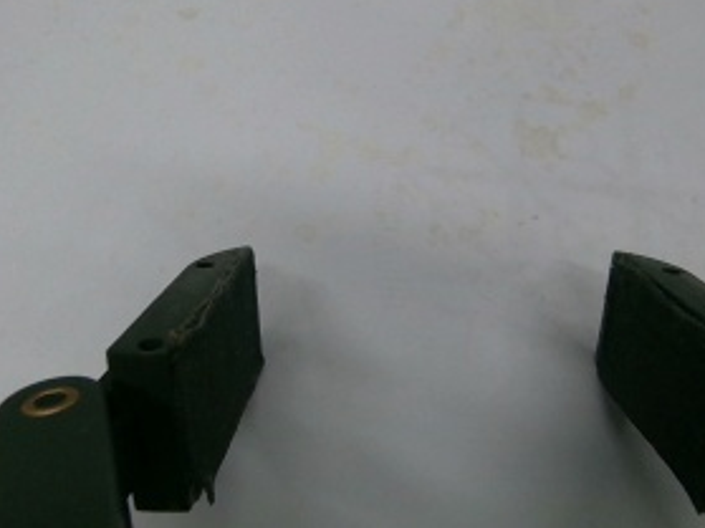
### Measure how far the spot at (46, 74) and the spot at (451, 243) are from each other. I need it in cm. Tell me briefly.
My estimate is 11.4 cm.

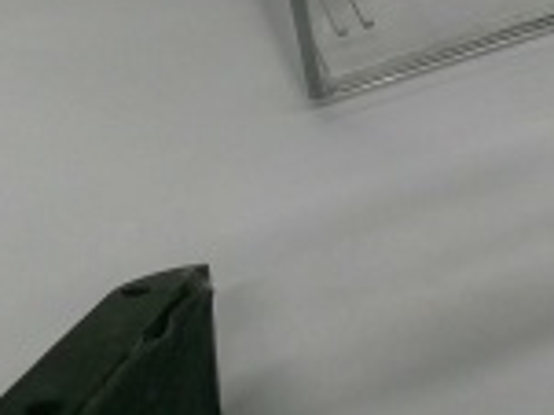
### Measure how far the spot at (148, 372) and the spot at (159, 332) are from each other. I need it in cm. Tell me briefly.
My estimate is 0.7 cm.

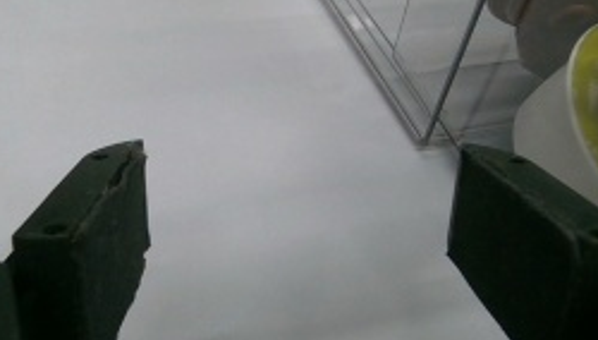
### Measure how far the spot at (570, 233) and the spot at (544, 233) are from each other. I need it in cm. Tell me briefly.
My estimate is 0.6 cm.

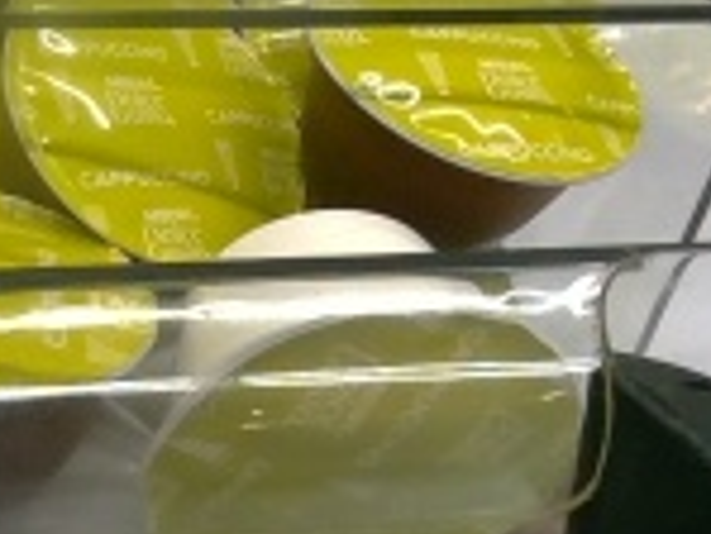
### Measure how far the spot at (560, 302) and the spot at (551, 426) are from each other. I need it in cm. Tell me briefly.
My estimate is 1.2 cm.

